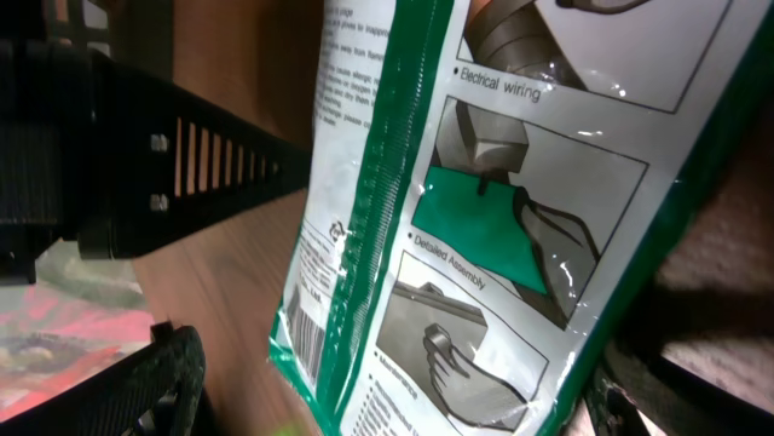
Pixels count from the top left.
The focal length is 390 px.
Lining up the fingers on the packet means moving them 3 centimeters right and 5 centimeters up.
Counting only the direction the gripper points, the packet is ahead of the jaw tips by 2 centimeters.
